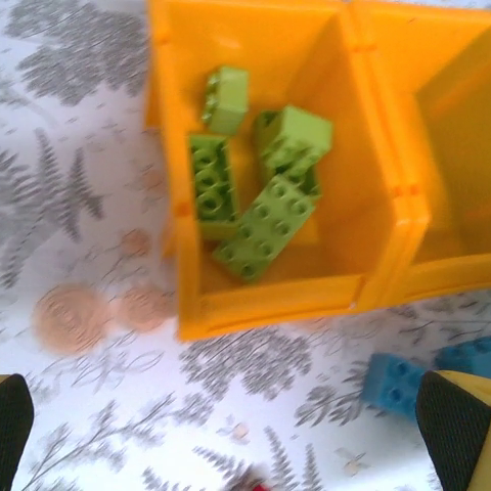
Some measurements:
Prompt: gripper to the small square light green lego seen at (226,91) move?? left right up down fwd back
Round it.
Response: Right by 0cm; up by 5cm; forward by 20cm

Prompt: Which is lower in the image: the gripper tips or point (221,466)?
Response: Point (221,466)

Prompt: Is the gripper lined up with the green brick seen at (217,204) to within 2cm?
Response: Yes

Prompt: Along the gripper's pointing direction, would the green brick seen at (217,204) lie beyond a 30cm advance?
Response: No

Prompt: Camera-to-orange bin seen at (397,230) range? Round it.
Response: About 20cm

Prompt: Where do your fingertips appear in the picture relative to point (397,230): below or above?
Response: Below

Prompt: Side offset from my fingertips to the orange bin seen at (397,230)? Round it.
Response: Right by 9cm

